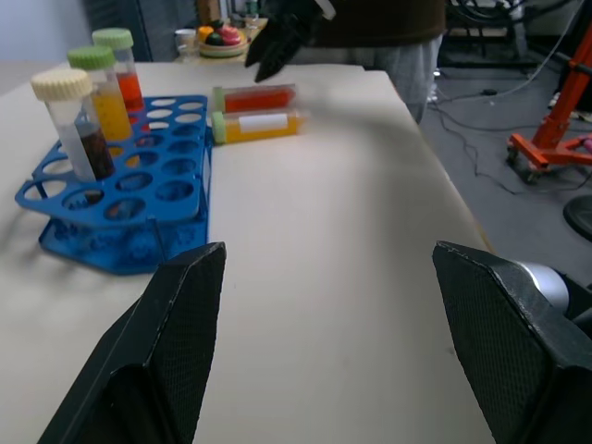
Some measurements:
(1) Guess how far the surface at [267, 90] is from the lens. Use cm. Leave out the unit.
Solution: 50.0
(2) Estimate depth: the surface at [183, 371]. Use cm. Leave out the unit.
Solution: 6.9
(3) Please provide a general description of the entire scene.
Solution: A pale tabletop holds a blue perforated holder with several capped containers standing in it, while two more lie on the surface nearby. Two dark gripper fingers extend into the foreground. Behind the table, there is a person, a grey floor with cables, and an orange-red metal frame on wheels.
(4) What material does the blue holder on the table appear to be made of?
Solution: Most likely plastic
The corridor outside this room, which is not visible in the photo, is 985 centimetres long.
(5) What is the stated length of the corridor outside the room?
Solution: The corridor is stated to be 985 centimetres long.
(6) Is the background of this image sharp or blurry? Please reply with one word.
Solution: Blurry
(7) Judging from the image, how far is the surface at [104, 295] from the rack at [119, 185]? Use cm. Leave out the unit.
Solution: 8.3
(8) At what distance from the camera does the rack at [119, 185] appear? Use cm. Leave out the unit.
Solution: 27.8
